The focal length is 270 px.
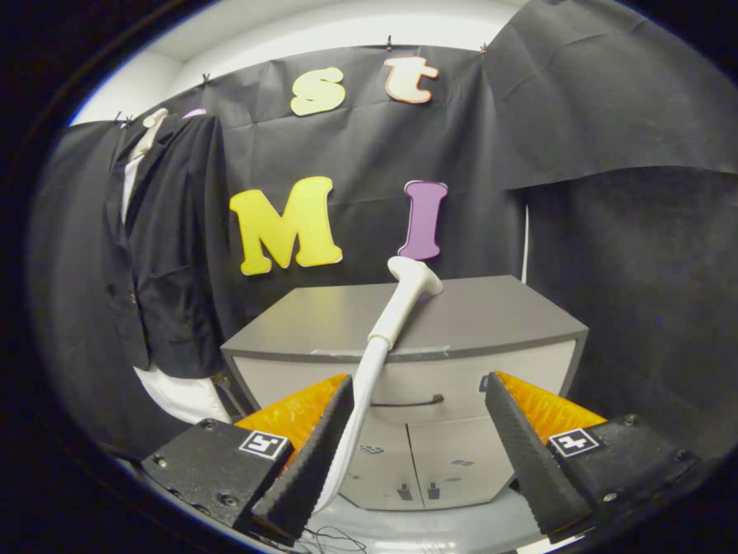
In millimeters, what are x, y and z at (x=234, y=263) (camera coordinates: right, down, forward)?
(-461, -47, 810)

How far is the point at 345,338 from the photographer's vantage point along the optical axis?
34.5 centimetres

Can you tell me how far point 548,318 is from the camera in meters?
0.314

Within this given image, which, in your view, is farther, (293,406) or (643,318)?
(643,318)

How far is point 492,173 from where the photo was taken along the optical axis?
68.8 centimetres

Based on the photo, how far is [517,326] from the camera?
31.1 centimetres

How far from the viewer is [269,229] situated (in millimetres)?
791

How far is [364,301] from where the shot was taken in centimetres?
48.6

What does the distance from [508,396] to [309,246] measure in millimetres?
774

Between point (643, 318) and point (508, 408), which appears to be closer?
point (508, 408)

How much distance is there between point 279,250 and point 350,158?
1.298 feet

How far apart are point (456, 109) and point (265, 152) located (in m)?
0.648

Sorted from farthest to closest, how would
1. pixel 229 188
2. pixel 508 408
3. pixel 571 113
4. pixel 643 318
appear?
pixel 229 188
pixel 571 113
pixel 643 318
pixel 508 408

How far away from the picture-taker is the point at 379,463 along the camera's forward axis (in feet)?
1.266

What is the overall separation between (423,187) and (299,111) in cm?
53.9

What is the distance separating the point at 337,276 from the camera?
841 mm

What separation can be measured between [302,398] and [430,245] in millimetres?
766

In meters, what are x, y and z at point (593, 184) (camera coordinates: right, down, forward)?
(0.453, -0.226, 0.367)

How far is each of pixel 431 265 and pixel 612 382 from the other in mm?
675

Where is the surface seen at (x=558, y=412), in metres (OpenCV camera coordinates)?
(0.078, 0.071, 0.078)

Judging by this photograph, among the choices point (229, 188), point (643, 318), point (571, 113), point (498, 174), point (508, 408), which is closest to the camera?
point (508, 408)

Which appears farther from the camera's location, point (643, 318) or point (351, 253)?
point (351, 253)

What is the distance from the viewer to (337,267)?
83.6cm
